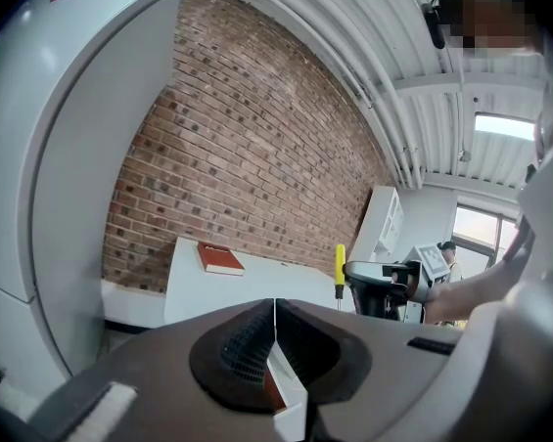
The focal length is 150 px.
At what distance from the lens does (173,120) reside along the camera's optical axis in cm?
59.0

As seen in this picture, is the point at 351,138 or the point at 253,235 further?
the point at 351,138

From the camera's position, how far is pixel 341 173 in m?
1.362

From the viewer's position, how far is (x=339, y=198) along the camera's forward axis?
4.642ft

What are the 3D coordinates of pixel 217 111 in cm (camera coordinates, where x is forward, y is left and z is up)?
(69.6, 32.3, 61.6)

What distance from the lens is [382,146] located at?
1.739 metres

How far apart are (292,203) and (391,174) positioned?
227.5cm

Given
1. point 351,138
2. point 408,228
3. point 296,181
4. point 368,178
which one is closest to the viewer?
point 296,181

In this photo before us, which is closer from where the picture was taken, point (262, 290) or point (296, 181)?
point (262, 290)

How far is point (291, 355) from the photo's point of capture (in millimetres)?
81

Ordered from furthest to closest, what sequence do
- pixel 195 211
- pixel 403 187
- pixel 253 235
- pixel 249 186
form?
1. pixel 403 187
2. pixel 253 235
3. pixel 249 186
4. pixel 195 211

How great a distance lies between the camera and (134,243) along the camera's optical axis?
1.965 feet

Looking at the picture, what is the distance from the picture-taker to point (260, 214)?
987 mm

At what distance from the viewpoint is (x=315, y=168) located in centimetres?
116.7

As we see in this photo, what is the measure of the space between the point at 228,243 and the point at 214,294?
511 millimetres

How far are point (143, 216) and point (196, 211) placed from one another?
0.936 feet

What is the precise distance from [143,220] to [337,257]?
0.877 meters

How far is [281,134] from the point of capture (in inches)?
36.94

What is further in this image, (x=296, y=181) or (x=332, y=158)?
(x=332, y=158)

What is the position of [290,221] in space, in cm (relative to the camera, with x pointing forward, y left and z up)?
(113.4, -10.5, -0.3)

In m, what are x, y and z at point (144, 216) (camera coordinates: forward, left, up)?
(0.612, 0.680, 0.029)

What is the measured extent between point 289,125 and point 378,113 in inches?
48.97

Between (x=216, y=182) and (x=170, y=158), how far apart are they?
0.904 ft
